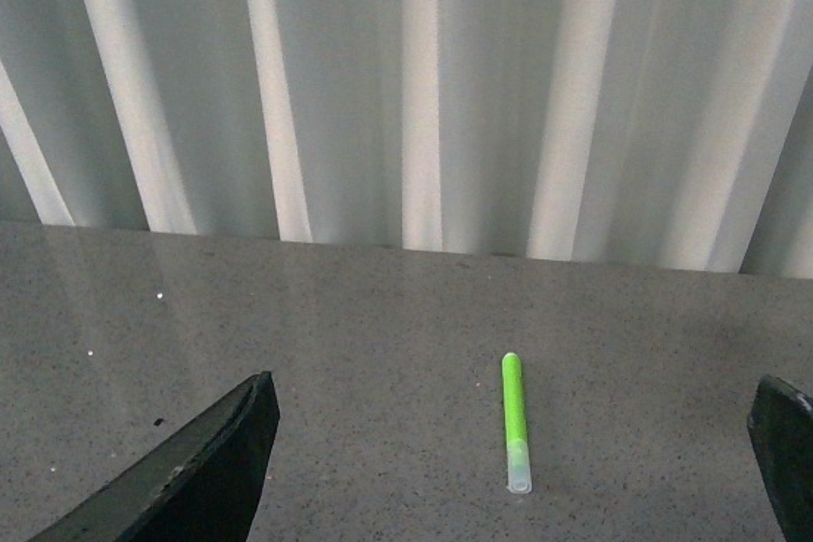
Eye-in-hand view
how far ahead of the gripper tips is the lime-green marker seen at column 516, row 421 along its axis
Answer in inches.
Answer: around 9.8 inches
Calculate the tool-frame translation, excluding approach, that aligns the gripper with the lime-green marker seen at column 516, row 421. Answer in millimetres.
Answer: 38 millimetres to the right, then 247 millimetres down
